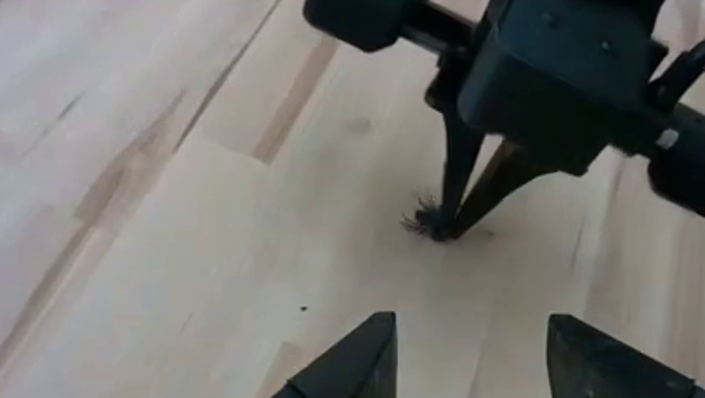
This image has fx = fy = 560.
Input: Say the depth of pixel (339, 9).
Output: Roughly 0.219 meters.
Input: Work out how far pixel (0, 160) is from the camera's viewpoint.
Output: Roughly 0.279 meters.
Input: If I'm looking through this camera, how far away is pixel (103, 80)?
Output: Roughly 0.307 meters.
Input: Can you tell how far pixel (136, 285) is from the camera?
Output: Roughly 0.257 meters.
